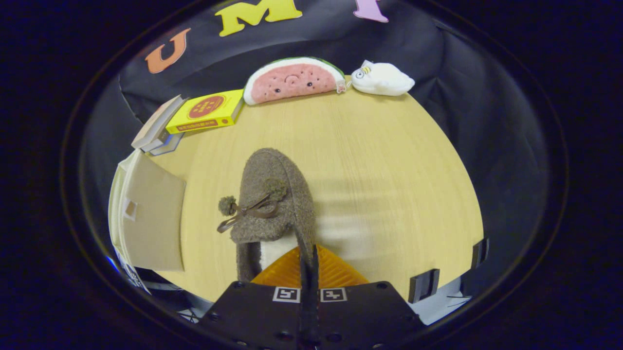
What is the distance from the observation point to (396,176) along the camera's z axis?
0.28 metres

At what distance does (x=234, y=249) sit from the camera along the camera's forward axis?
0.21 metres

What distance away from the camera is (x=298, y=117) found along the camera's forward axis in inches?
14.85

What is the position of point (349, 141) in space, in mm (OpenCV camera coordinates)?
(72, -90, 328)

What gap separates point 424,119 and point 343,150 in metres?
0.32

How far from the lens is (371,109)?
0.39m

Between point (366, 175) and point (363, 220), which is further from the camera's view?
point (366, 175)

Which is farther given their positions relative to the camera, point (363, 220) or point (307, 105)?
point (307, 105)

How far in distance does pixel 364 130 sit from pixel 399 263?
0.33 meters

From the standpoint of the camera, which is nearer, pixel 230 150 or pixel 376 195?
pixel 376 195

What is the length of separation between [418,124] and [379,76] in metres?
0.20

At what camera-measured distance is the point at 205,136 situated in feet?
1.23

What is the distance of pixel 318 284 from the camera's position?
0.08 metres

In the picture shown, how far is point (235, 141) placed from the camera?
0.35 m

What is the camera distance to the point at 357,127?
0.35 meters

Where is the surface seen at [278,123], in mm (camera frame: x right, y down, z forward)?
(-97, -159, 372)

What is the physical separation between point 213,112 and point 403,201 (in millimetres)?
554

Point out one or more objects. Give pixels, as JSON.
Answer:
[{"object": "fuzzy slipper", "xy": [275, 194]}]
